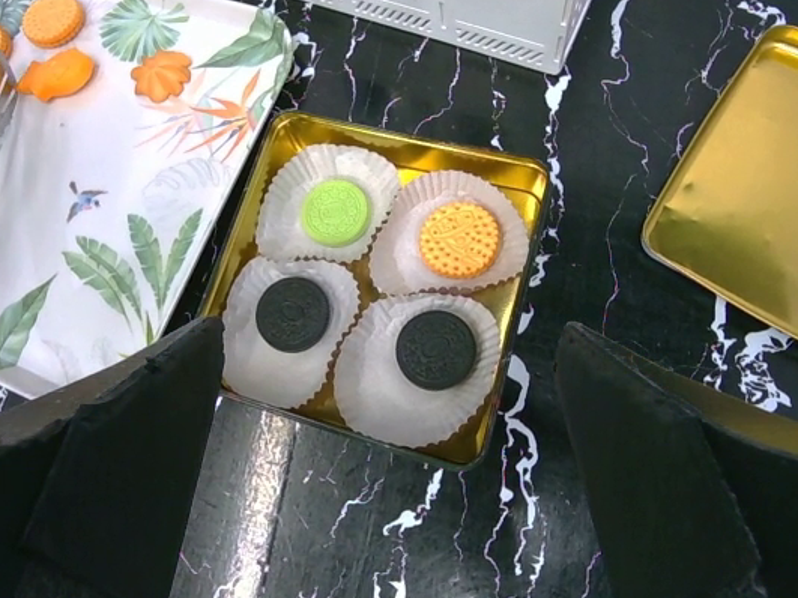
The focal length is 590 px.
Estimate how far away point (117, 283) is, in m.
0.393
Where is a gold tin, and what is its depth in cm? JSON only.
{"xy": [519, 178], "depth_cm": 34.1}
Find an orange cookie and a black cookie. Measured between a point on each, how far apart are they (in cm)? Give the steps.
Orange cookie: pixel (462, 232), depth ≈ 35.4 cm
Black cookie: pixel (435, 343), depth ≈ 33.5 cm
Difference in the image plane ≈ 6.6 cm
Depth difference = 35.4 − 33.5 = 1.9 cm
Distance = √(difference in the image plane² + depth difference²) = √(6.6² + 1.9²) = 6.9 cm
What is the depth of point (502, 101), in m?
0.394
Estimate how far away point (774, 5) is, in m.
0.384
